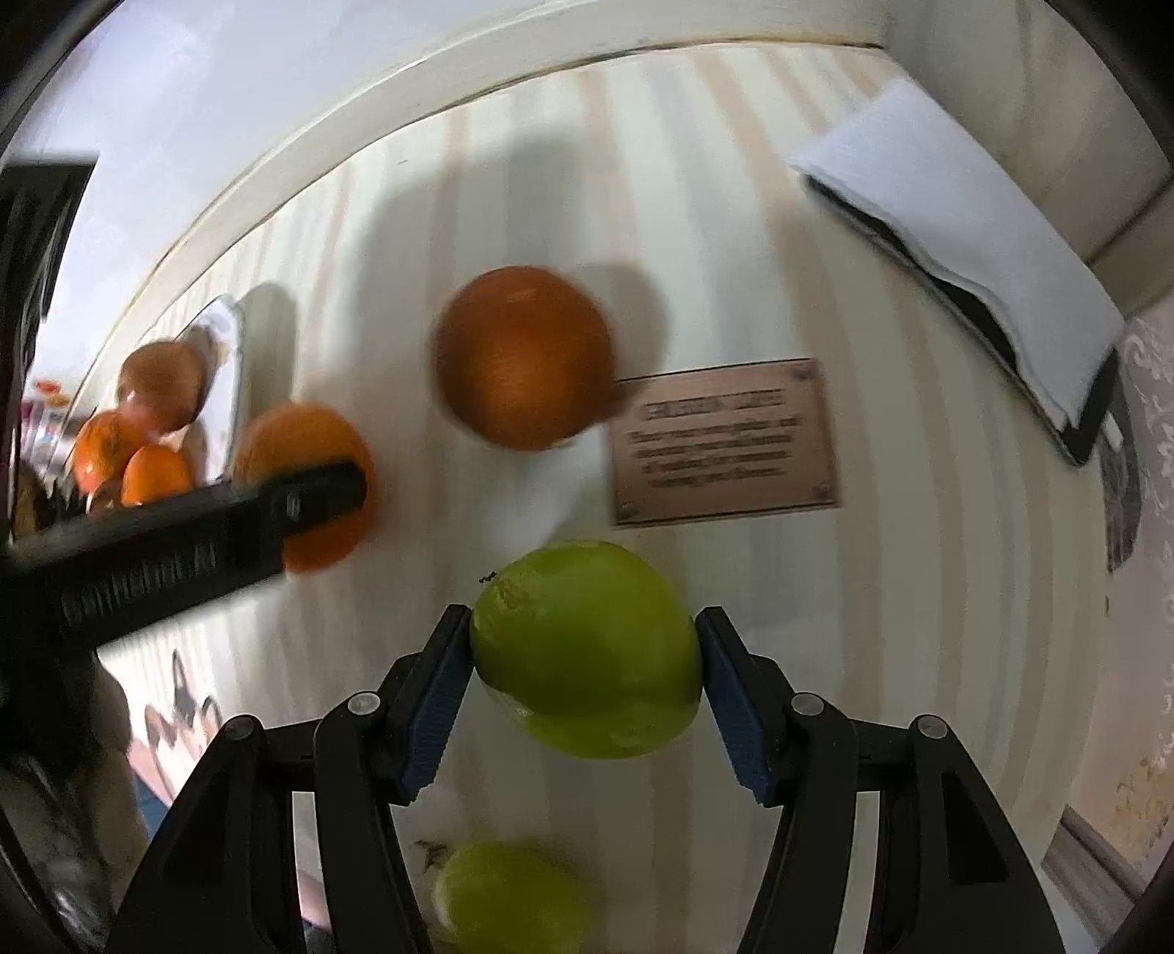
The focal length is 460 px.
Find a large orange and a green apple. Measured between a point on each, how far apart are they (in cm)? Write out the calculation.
Large orange: at (523, 359), depth: about 10.5 cm
Green apple: at (585, 641), depth: about 8.9 cm
Gap in the image plane: about 6.4 cm
Depth gap = 10.5 - 8.9 = 1.6 cm
Total distance = sqrt(gap in the image plane^2 + depth gap^2) = sqrt(6.4^2 + 1.6^2) = 6.6 cm
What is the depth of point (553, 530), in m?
0.146
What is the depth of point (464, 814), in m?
0.148
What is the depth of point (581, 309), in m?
0.107
